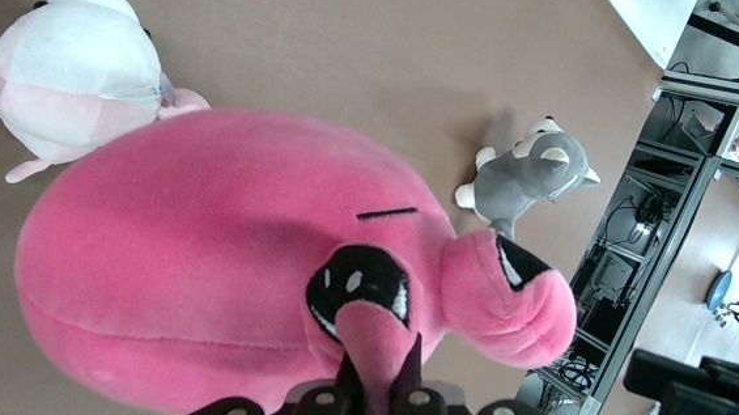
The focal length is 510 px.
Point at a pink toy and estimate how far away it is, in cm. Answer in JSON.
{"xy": [242, 249], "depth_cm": 17.6}
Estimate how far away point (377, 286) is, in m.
0.151
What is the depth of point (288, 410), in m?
0.121
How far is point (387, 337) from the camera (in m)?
0.137
